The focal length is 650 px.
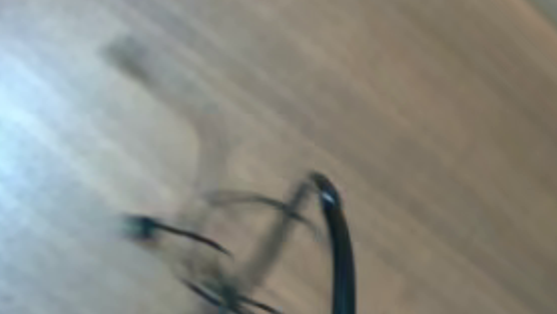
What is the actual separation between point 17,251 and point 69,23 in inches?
6.35

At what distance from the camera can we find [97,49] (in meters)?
0.474

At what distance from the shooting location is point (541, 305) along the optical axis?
19.43 inches

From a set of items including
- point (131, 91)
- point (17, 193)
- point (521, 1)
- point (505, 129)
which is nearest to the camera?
point (17, 193)

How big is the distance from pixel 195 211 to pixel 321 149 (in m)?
0.105

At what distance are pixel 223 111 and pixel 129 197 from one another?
91mm

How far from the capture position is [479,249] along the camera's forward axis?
0.495m

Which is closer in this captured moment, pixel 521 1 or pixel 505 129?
pixel 505 129

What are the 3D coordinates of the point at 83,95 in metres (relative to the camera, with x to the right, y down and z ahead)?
(-0.131, -0.041, 0.462)

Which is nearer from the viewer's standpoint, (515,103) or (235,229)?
(235,229)

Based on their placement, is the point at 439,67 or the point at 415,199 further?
the point at 439,67

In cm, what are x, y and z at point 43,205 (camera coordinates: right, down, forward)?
(-15.0, 3.2, 43.5)

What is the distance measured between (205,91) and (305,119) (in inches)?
2.98

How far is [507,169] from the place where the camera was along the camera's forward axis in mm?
522

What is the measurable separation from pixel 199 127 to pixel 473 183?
22.0 centimetres

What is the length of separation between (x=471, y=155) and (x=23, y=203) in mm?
332

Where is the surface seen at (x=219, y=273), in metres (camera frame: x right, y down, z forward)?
(-0.040, 0.080, 0.446)

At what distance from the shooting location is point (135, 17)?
0.488 meters

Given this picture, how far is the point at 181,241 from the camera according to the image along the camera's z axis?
1.468ft

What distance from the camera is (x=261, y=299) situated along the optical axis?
447 mm

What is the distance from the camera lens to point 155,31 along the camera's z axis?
0.488 metres

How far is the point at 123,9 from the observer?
1.598 feet

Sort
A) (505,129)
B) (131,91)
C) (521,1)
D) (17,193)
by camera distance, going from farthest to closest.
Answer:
(521,1) → (505,129) → (131,91) → (17,193)
